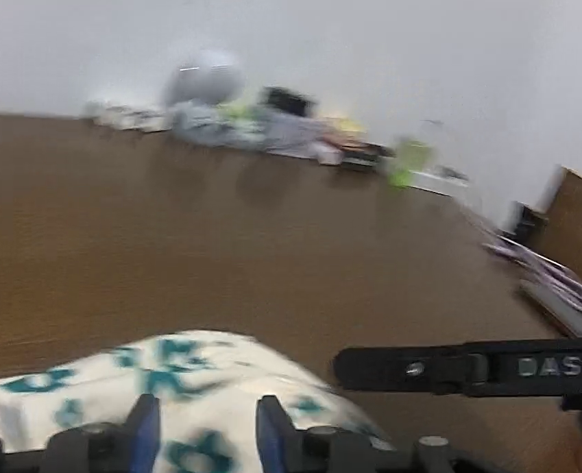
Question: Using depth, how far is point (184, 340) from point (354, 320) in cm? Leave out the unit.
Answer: 16.4

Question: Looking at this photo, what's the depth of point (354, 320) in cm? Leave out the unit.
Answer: 36.9

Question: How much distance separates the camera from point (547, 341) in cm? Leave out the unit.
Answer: 15.5

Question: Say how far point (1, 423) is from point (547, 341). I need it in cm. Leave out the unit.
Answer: 20.0

